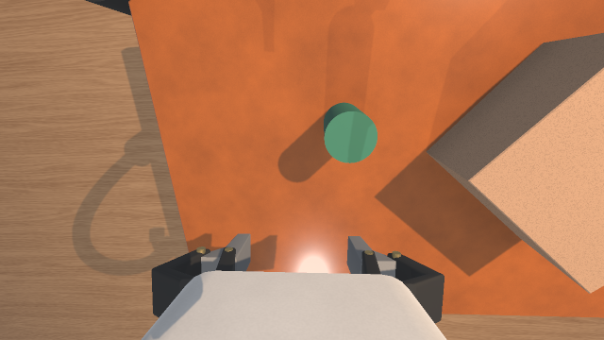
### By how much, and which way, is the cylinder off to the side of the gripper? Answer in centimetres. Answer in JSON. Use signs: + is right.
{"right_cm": 3.8}

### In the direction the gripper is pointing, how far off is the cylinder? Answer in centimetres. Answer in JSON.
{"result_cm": 2.8}

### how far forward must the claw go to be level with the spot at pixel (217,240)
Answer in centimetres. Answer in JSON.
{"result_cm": 14.9}

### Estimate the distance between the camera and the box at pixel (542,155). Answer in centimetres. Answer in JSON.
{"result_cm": 17.9}

